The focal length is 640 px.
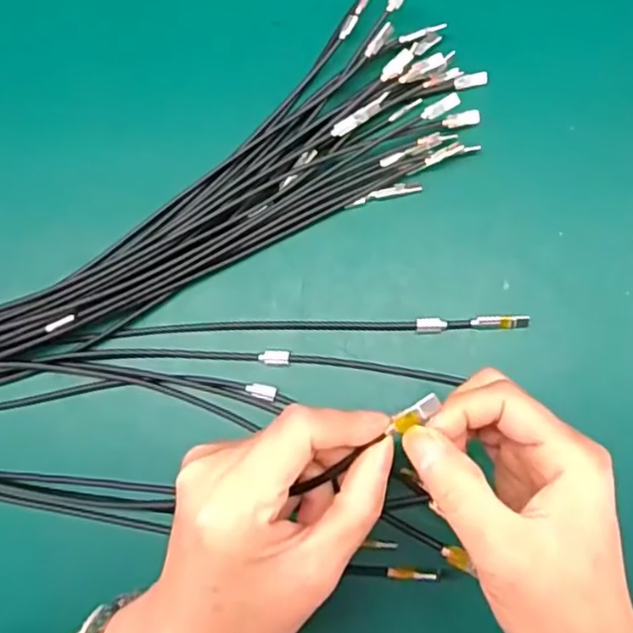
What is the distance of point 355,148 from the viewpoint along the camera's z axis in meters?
0.380

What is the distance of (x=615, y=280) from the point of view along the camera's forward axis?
0.365 metres

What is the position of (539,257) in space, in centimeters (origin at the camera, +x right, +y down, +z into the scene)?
(13.4, -3.8, 37.2)

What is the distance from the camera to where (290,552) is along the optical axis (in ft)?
0.843

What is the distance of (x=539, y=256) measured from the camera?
0.372 m

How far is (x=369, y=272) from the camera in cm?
38.2

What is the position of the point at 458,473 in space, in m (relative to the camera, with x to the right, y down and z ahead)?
(0.054, 0.054, 0.249)

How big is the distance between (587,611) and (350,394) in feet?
0.558

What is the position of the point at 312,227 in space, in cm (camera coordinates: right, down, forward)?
(-0.1, -5.7, 38.5)

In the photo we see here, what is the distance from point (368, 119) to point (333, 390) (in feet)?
0.534

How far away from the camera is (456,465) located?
0.821 ft

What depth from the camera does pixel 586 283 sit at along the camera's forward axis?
0.366 metres

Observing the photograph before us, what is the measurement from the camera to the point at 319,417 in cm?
25.1

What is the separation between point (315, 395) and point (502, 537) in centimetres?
15.6

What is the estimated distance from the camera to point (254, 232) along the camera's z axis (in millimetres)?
385

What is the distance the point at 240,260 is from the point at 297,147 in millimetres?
77

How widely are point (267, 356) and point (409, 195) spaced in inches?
4.97

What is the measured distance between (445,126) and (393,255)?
8.7 cm
